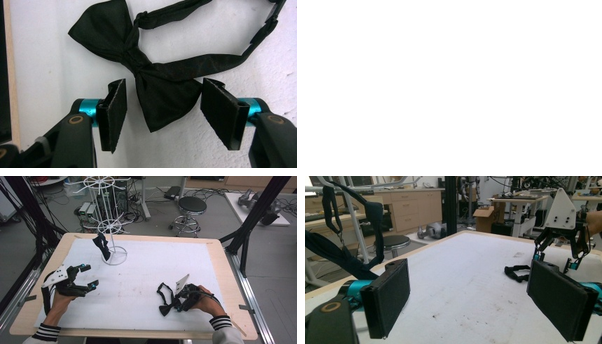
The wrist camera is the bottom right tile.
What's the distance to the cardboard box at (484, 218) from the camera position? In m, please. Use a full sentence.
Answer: Seen from the camera, the cardboard box at (484, 218) lies at a depth of 2.3 meters.
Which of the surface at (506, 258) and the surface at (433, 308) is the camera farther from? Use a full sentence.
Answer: Between the surface at (433, 308) and the surface at (506, 258), the one that lies farther from the camera is the surface at (506, 258).
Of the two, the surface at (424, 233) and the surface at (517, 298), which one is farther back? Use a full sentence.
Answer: Of the surface at (424, 233) and the surface at (517, 298), the one farther from the camera is the surface at (424, 233).
